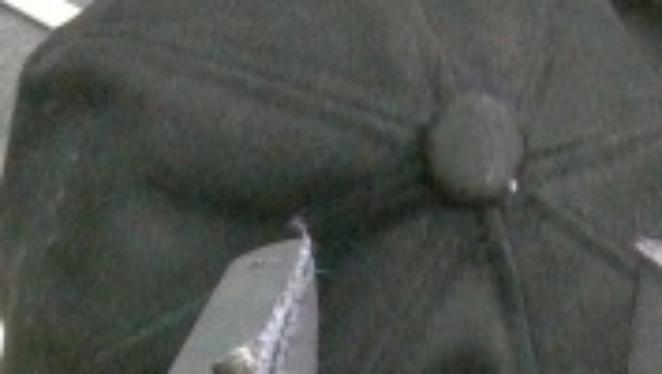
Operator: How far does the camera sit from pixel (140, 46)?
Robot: It's roughly 172 millimeters from the lens.
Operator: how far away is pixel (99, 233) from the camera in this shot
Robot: It's about 171 millimeters away.
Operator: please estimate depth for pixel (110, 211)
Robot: The camera is 170 millimeters from pixel (110, 211).
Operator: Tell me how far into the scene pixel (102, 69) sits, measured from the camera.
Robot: Pixel (102, 69) sits about 173 millimeters away.
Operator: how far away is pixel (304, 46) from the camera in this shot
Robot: Depth: 163 millimeters.
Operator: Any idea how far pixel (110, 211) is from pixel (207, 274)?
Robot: Just about 24 millimeters.
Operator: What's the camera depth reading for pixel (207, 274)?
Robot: It's 165 millimeters away.
